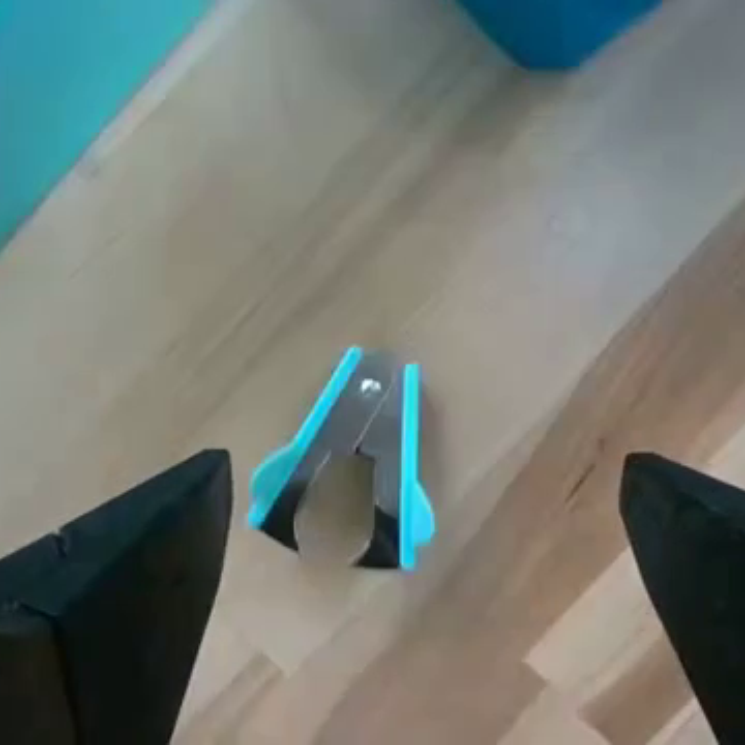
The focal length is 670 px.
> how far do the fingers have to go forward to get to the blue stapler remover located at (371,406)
approximately 0.067 m
